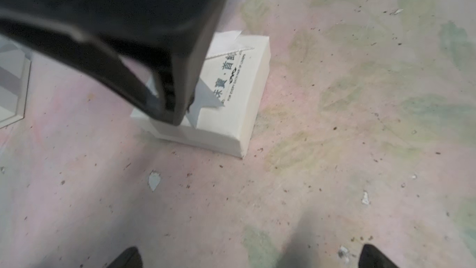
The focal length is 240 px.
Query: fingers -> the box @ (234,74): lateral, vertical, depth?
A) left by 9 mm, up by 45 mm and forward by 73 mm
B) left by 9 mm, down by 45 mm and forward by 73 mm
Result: A) left by 9 mm, up by 45 mm and forward by 73 mm
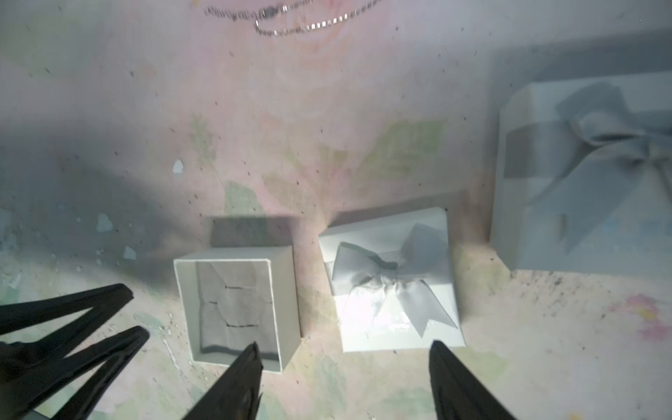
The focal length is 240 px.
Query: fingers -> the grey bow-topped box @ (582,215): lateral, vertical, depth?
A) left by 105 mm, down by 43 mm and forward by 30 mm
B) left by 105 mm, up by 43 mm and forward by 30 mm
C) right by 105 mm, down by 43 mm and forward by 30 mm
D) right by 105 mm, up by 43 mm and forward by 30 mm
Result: D) right by 105 mm, up by 43 mm and forward by 30 mm
